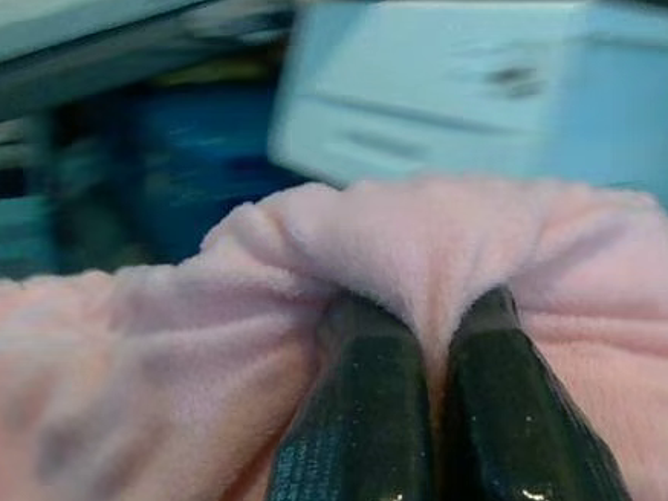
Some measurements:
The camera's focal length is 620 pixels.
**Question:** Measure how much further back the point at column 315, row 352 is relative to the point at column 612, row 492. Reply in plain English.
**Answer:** The gap is 38 millimeters.

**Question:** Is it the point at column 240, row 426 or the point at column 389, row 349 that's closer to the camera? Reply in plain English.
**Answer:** The nearer one is the point at column 389, row 349.

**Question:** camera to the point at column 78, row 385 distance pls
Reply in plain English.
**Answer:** Close to 122 millimeters.

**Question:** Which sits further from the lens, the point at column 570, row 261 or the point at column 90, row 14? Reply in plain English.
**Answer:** Looks like the point at column 90, row 14.

